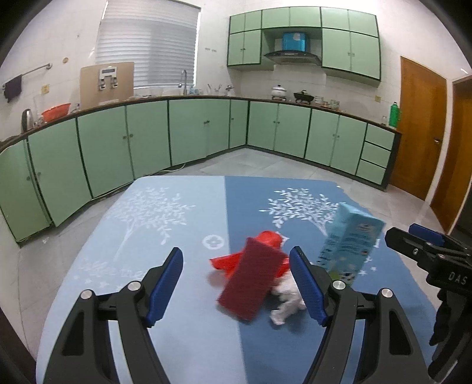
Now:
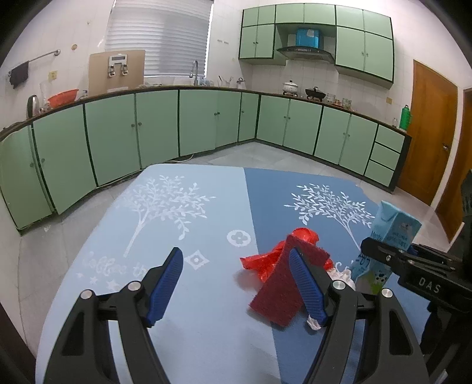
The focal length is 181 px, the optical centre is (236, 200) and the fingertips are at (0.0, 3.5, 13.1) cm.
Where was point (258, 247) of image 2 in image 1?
[230, 249]
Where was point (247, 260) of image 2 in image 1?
[214, 261]
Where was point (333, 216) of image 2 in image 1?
[308, 218]
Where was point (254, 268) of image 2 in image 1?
[223, 268]
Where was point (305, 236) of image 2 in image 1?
[268, 238]
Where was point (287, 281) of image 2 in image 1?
[249, 279]
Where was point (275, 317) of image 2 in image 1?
[240, 312]
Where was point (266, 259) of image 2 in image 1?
[232, 260]
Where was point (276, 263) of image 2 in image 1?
[239, 263]
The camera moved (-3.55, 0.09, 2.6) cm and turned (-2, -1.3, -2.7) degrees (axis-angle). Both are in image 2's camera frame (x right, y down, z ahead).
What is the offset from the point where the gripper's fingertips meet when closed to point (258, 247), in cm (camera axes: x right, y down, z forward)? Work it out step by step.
Match in image 1: (230, 249)
Lens distortion: small
Without the rotation = (230, 249) rotated by (2, 1.3, 2.7) degrees = (232, 242)
Disparity in x = 232 - 258 = -26 px
Pixels from centre = 232 - 236 = -4 px
Depth = (focal length * move right - pixels from centre * move ahead) / disparity = (181 * (-3.55) - (-4) * 2.6) / (-26) = (-642.55 - (-10.4)) / (-26) = -632.15 / (-26) = 24.3 cm
Right of the camera ~ 3.1 cm
Down from the camera ~ 6.4 cm
Offset = (right, down, depth) - fingertips = (3.1, 6.4, 24.3) - (0.0, 3.5, 13.1) = (3.1, 2.9, 11.2) cm
Would closing now pinch that exact spot? no
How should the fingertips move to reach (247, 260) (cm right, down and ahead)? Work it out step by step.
Match in image 1: (214, 261)
Lens distortion: small
Without the rotation = (214, 261) rotated by (2, 1.3, 2.7) degrees = (216, 253)
Disparity in x = 216 - 247 = -31 px
Pixels from centre = 216 - 236 = -20 px
Depth = (focal length * move right - pixels from centre * move ahead) / disparity = (181 * (-3.55) - (-20) * 2.6) / (-31) = (-642.55 - (-52)) / (-31) = -590.55 / (-31) = 19.0 cm
Right of the camera ~ 1.2 cm
Down from the camera ~ 6.5 cm
Offset = (right, down, depth) - fingertips = (1.2, 6.5, 19.0) - (0.0, 3.5, 13.1) = (1.2, 3.0, 5.9) cm
Would closing now pinch that exact spot? no
